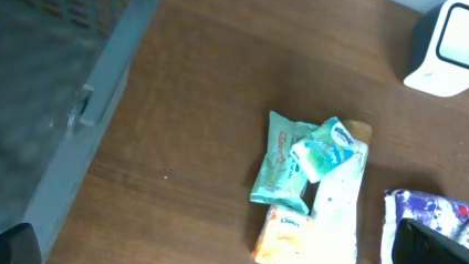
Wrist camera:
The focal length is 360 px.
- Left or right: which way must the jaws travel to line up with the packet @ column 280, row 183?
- Right, I think.
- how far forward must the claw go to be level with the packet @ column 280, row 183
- 304 millimetres in the pointing direction.
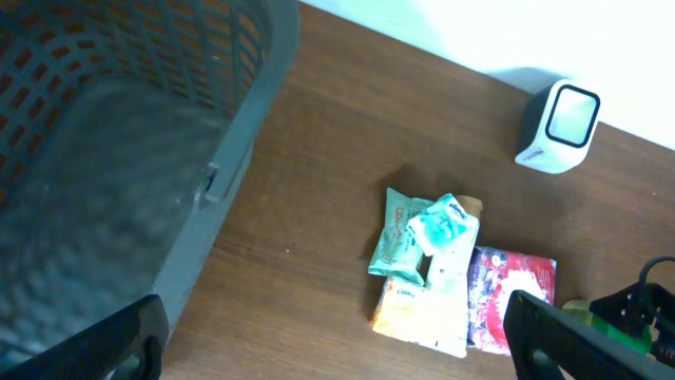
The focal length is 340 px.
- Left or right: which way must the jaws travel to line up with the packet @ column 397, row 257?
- Right, I think.
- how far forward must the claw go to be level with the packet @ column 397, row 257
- 303 millimetres in the pointing direction.
